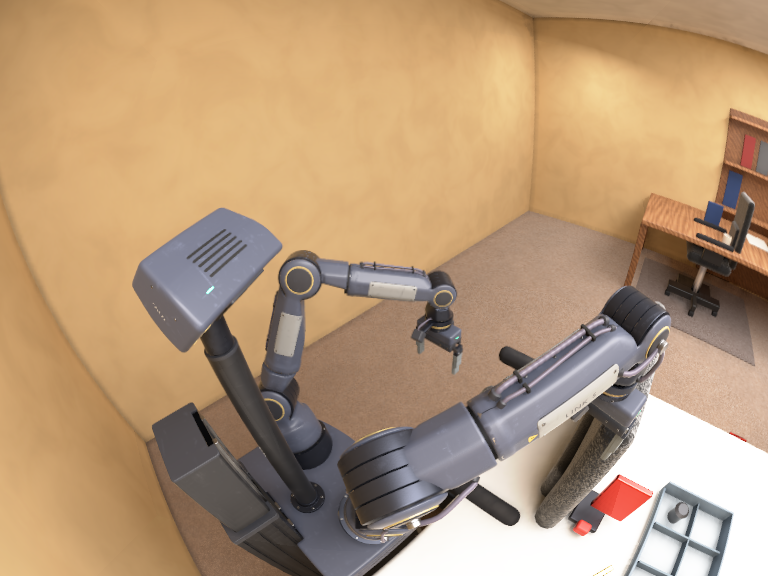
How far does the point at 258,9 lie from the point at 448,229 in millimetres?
2442

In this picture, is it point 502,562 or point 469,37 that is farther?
point 469,37

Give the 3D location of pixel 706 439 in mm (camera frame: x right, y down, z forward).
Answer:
(1076, 506, 666)

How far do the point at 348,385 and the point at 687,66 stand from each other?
453.3 cm

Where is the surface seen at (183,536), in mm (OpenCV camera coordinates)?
(-1017, 1261, 1159)

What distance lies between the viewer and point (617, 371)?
26.8cm

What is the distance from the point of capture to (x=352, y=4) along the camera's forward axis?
1.58m

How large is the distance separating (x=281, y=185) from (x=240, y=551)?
195.0 centimetres

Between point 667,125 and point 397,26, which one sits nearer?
point 397,26

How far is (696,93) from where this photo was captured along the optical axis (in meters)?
2.01

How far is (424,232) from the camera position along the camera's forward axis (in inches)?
113.54

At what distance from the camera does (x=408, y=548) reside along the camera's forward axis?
0.63 metres

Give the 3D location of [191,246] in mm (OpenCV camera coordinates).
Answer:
(-207, -45, 320)

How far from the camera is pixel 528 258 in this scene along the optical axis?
3236 mm

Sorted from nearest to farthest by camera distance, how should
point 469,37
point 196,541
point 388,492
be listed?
point 388,492 < point 196,541 < point 469,37

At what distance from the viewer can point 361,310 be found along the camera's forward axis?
266.8 cm

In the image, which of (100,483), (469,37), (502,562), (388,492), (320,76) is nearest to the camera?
(388,492)

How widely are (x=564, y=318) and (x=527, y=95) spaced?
9.169ft

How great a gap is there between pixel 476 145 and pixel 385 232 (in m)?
1.38

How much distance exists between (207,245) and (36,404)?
3.538 ft

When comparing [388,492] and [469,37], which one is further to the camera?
[469,37]

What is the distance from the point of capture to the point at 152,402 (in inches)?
63.80

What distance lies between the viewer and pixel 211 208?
1.56 metres
